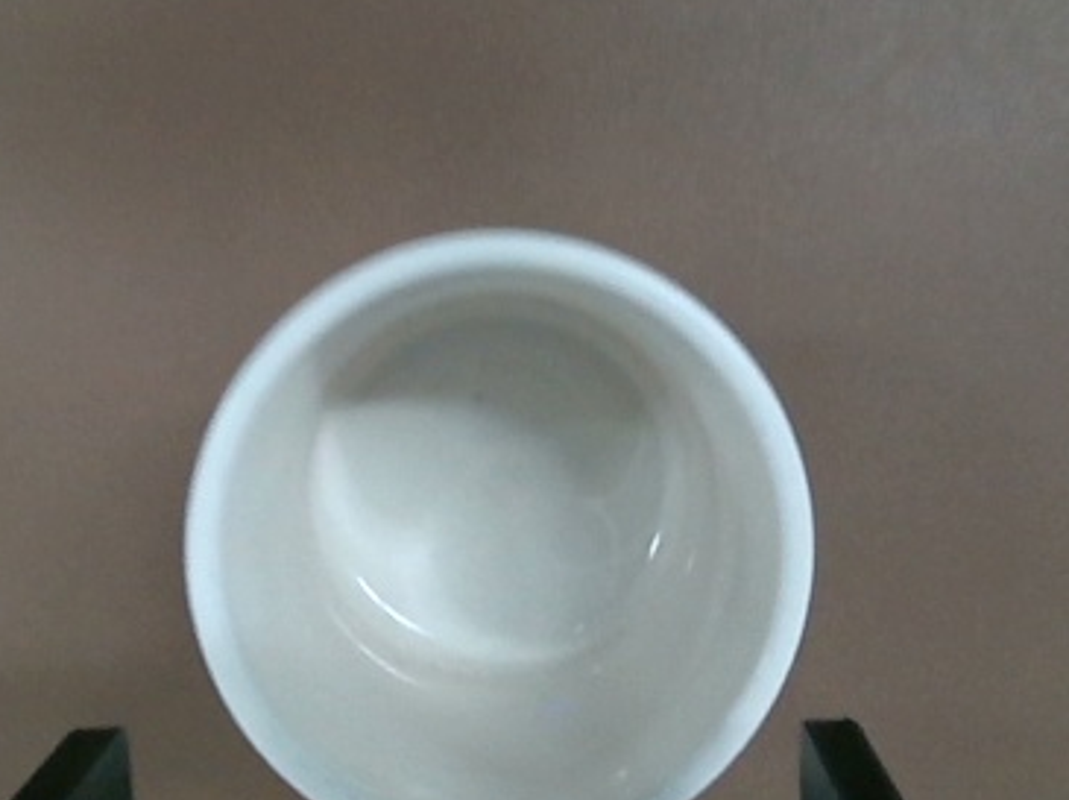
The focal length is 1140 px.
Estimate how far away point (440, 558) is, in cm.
25.3
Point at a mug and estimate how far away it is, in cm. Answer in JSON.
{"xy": [499, 546], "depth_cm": 25.5}
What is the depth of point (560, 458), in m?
0.26
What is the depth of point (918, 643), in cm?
26.0
